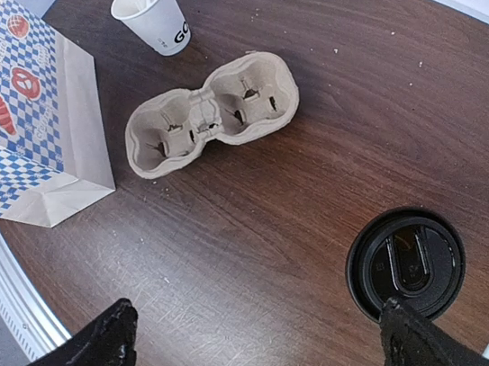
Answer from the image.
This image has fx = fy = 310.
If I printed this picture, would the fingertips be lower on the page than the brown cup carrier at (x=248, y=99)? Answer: yes
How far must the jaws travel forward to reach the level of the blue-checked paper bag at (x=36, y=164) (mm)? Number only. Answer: 176
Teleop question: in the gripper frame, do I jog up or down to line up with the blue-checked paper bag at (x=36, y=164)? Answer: down
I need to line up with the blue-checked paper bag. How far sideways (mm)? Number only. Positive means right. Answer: -230
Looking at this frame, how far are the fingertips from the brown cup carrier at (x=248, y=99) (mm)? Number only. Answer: 312
